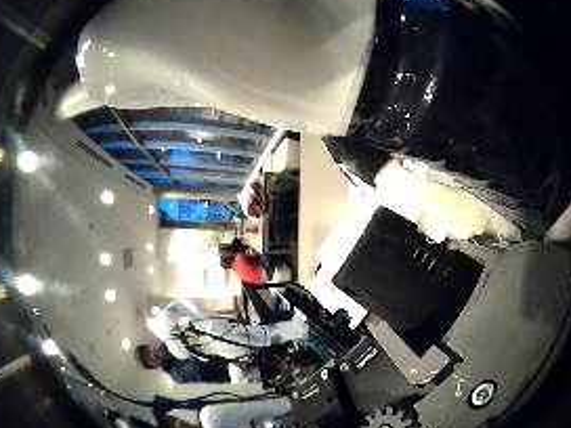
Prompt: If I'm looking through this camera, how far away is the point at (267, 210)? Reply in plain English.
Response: In this image, the depth of the point at (267, 210) is roughly 1.71 meters.

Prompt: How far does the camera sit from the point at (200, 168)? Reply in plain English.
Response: The point at (200, 168) lies at roughly 4.85 meters from the camera.

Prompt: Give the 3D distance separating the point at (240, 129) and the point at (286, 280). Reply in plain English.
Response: The distance separating the point at (240, 129) and the point at (286, 280) is roughly 2.97 meters.

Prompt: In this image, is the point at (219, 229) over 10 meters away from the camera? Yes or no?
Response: no

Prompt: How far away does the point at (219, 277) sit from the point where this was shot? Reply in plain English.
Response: Seen from the camera, the point at (219, 277) lies at a depth of 5.69 meters.

